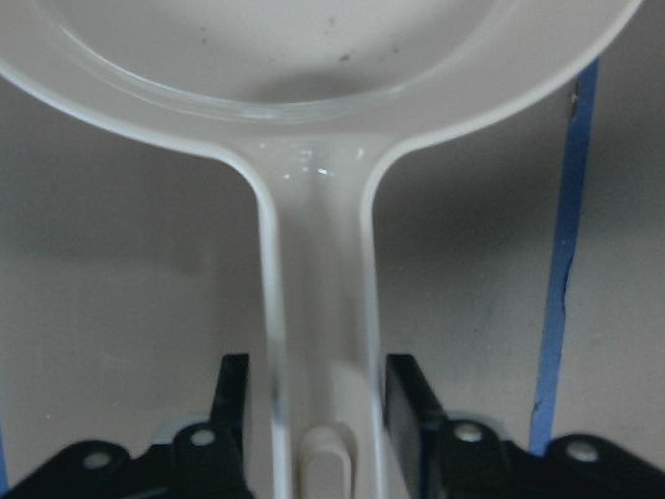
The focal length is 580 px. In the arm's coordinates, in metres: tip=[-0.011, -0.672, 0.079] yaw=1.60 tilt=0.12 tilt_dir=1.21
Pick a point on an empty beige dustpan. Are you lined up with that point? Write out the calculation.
Empty beige dustpan: pixel (281, 35)
Where the gripper would land: (319, 383)
Gap right in the image: about -0.001 m
Gap up in the image: about 0.097 m
Image right, in the arm's axes = (cos(yaw), sin(yaw)) = (cos(1.60), sin(1.60)) = (-0.029, 1.000)
Image up, in the arm's axes = (-sin(yaw), cos(yaw)) = (-1.000, -0.029)
Move = gap right * image right + gap up * image up = -0.001 * (-0.029, 1.000) + 0.097 * (-1.000, -0.029) = (-0.097, -0.004) m
New position = tip + move = (-0.011, -0.672) + (-0.097, -0.004) = (-0.108, -0.676) m
Length of the move = sqrt((-0.097)^2 + (-0.004)^2) = 0.097 m
Lined up (within 0.02 m)? 0.097 >= 0.02, so no
